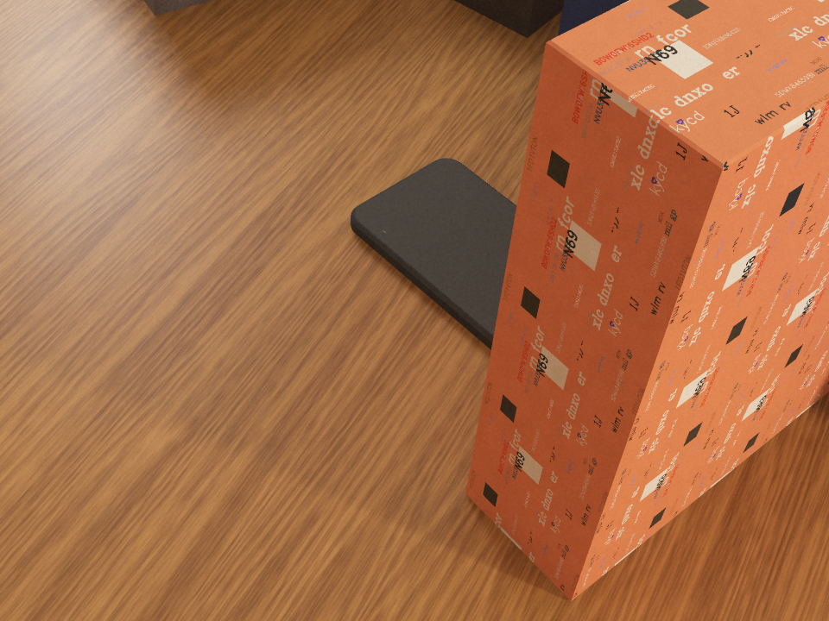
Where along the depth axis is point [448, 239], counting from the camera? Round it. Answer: 55cm
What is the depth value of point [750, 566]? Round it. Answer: 46cm
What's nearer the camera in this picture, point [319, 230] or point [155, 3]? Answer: point [319, 230]
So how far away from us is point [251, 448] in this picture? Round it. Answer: 48cm
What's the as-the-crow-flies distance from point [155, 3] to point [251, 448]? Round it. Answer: 30cm
